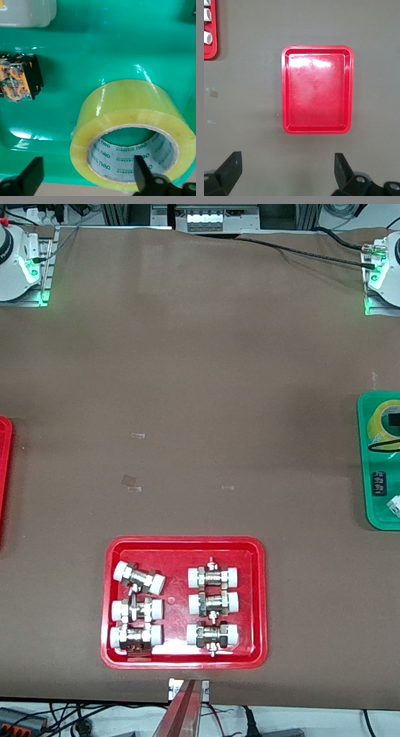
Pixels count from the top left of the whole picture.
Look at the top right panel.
the red tray at (317, 90) span across - 10 inches
